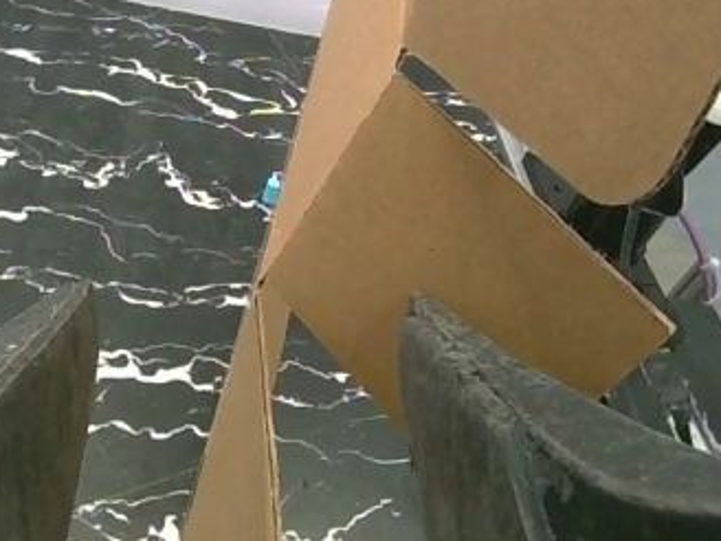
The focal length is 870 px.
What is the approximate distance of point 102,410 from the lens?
45.3 cm

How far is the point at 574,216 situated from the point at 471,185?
541 mm

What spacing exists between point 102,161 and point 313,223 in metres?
0.453

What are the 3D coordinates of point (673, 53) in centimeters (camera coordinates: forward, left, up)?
(11.5, -4.0, 2.8)

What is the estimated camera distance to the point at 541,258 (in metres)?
0.150

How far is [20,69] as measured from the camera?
0.620 metres

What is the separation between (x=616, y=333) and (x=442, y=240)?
32 mm

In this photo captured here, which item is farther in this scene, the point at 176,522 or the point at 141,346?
the point at 141,346

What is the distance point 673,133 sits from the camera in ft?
0.391

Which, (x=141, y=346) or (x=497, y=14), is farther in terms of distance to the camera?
(x=141, y=346)

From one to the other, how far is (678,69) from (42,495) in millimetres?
101

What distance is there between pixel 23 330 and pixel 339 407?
401 millimetres

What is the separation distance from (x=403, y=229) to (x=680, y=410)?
1.636 feet

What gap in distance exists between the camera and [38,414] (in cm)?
10.9

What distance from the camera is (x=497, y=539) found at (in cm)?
9.3

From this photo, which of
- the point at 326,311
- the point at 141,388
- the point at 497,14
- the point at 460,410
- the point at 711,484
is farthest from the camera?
the point at 141,388

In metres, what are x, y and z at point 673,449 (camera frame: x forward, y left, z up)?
(0.086, -0.029, -0.017)

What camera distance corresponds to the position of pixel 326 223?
6.57 inches

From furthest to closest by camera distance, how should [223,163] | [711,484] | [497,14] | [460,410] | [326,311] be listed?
[223,163]
[326,311]
[497,14]
[460,410]
[711,484]

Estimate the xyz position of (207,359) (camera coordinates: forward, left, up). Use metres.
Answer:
(0.500, 0.089, -0.052)

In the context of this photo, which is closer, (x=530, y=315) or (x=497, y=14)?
(x=497, y=14)

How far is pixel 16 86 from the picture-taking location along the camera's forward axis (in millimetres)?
607

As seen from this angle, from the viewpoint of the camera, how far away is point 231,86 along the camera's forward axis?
2.273 feet
